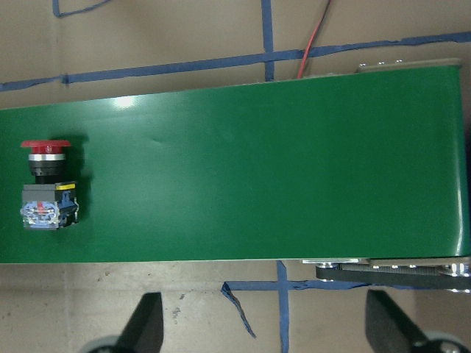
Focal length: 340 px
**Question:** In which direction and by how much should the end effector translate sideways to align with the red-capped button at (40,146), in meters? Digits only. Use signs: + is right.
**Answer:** -0.188

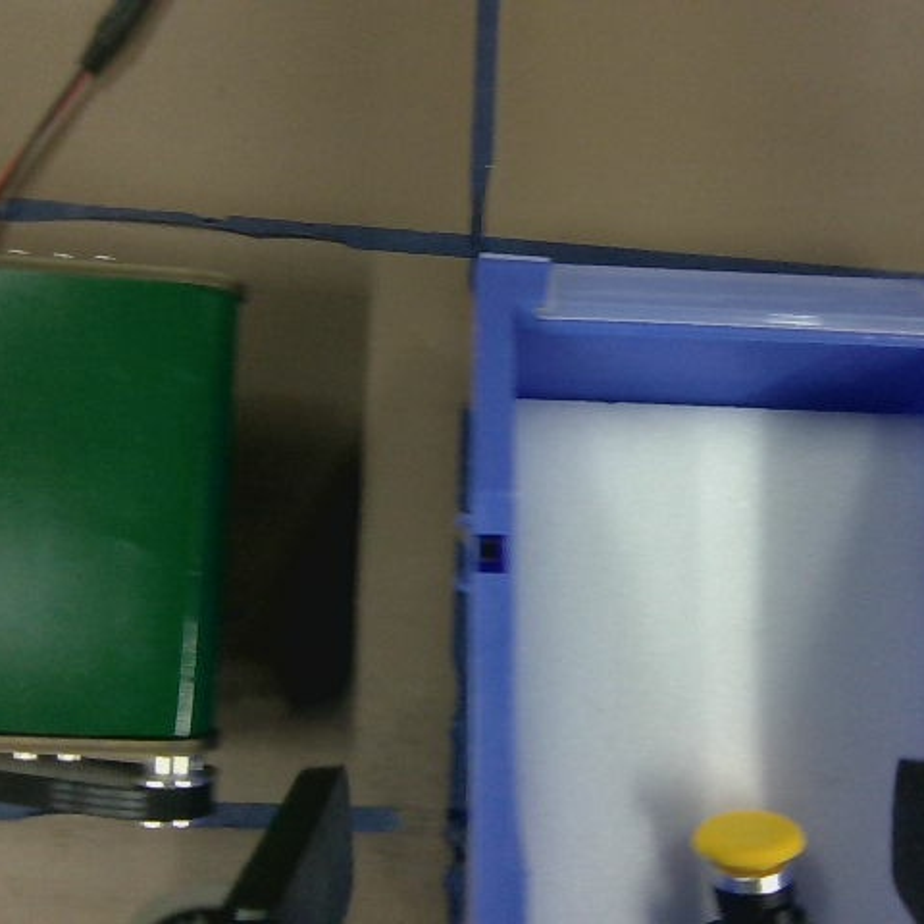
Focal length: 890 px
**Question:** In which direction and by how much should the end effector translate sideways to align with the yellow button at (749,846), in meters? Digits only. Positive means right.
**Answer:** +0.056

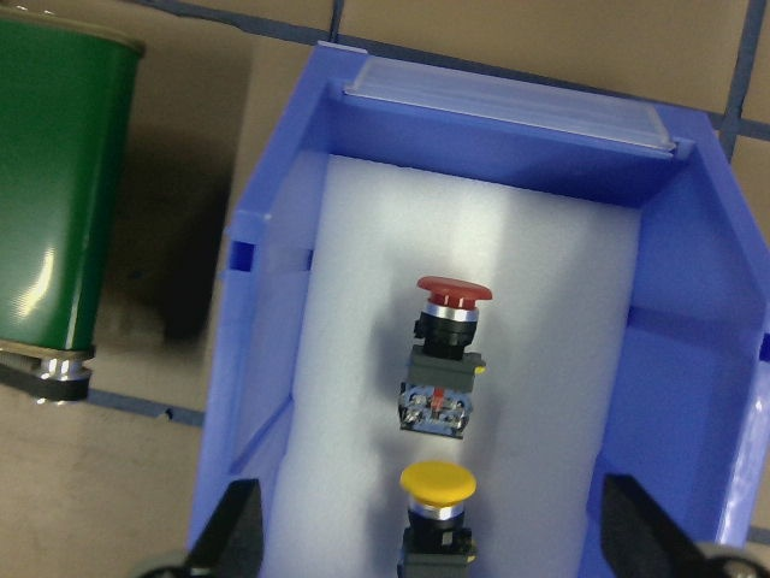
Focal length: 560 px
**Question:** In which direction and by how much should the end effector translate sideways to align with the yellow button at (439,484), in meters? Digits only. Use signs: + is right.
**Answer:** +0.013

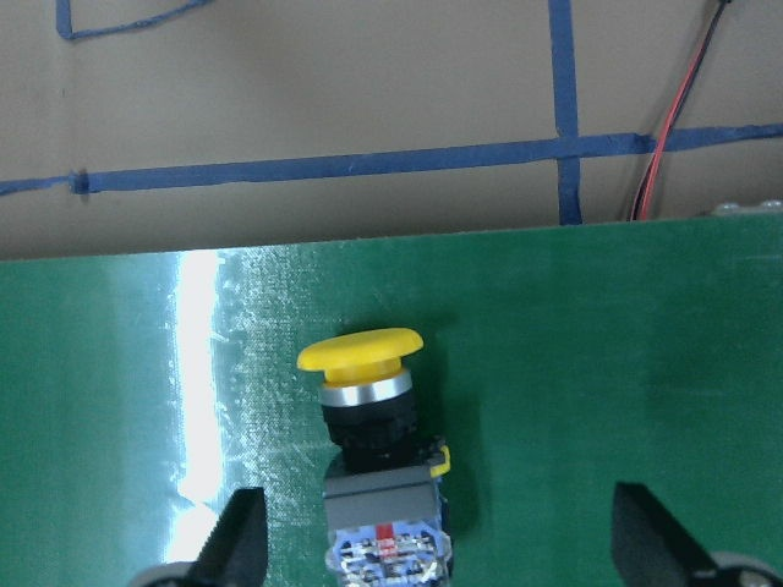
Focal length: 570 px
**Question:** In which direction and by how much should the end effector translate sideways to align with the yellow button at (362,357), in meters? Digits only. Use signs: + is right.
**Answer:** -0.022

